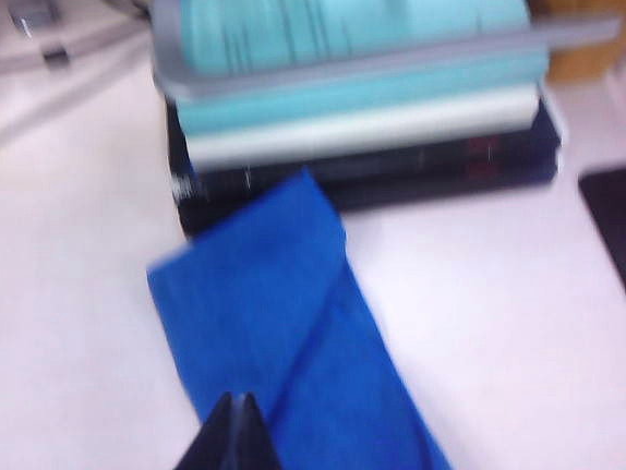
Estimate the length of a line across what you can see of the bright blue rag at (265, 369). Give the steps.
True span ≈ 13.7 cm
Edge pixels: (193, 402), (373, 322)
Span in pixels = √((373 − 193)² + (402 − 322)²) = 197 px
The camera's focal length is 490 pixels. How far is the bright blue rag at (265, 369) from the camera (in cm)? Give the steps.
Distance from the camera = focal length × true span ÷ span in pixels = 490 × 13.7 ÷ 197 = 34.1 cm
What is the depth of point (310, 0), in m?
0.372
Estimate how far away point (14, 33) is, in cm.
51.6
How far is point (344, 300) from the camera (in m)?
0.363
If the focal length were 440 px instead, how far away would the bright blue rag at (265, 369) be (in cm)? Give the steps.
Distance from the camera = focal length × true span ÷ span in pixels = 440 × 13.7 ÷ 197 = 30.6 cm
